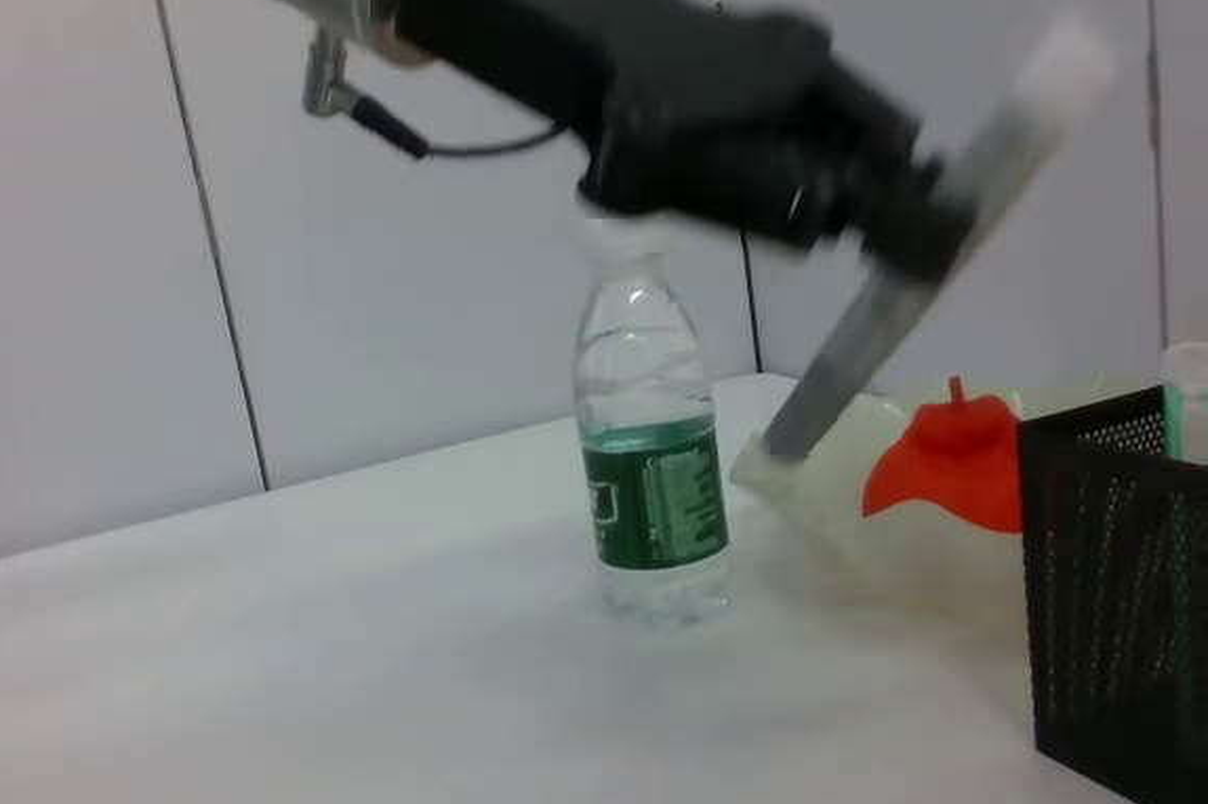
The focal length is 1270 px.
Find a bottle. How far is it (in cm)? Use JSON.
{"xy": [645, 390], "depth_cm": 53.3}
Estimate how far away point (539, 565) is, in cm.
66.3
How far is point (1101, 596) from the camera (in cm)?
37.1
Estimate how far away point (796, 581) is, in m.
0.59
